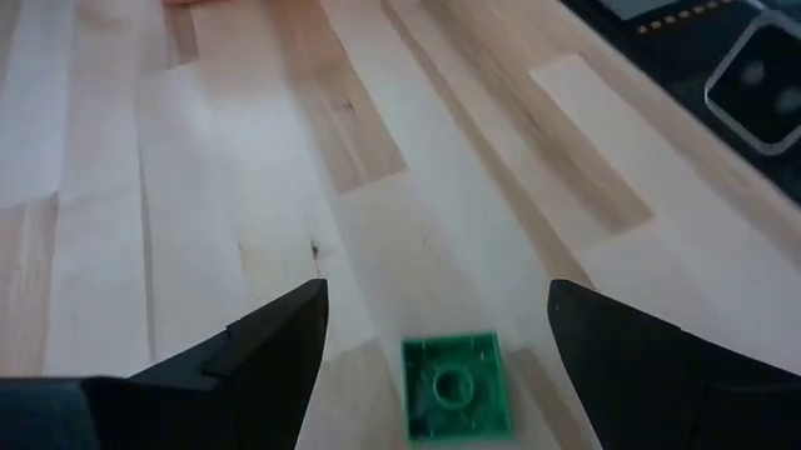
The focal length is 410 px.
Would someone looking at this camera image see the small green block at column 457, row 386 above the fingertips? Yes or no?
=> no
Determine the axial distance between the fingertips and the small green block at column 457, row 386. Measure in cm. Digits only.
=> 1.0
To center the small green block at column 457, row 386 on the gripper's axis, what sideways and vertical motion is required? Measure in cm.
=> 0.7 to the right, 3.8 down
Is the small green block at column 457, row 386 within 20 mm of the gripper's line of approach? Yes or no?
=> no
